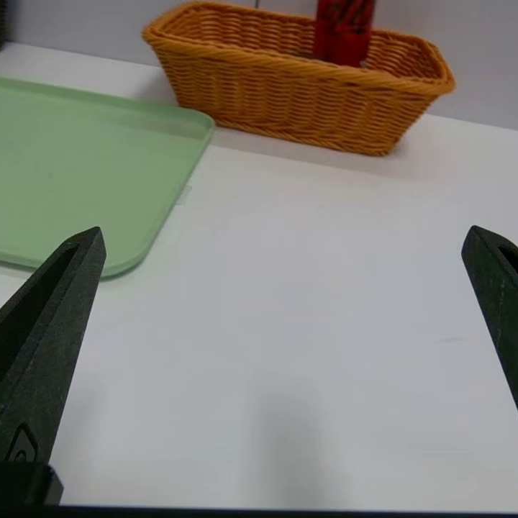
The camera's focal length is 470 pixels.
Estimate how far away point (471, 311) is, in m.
0.299
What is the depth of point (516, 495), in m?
0.202
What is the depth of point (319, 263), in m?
0.322
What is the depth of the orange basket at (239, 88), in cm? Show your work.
Real span ≈ 25.1 cm
Edges: (157, 56), (432, 102)
Apparent span = √((432 - 157)² + (102 - 56)²) = 279 px
Distance = focal length × real span / apparent span = 470 × 25.1 / 279 = 42.3 cm
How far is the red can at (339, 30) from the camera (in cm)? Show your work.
Real span ≈ 5.1 cm
Edges: (316, 27), (369, 34)
Apparent span = √((369 - 316)² + (34 - 27)²) = 53 px
Distance = focal length × real span / apparent span = 470 × 5.1 / 53 = 45.2 cm
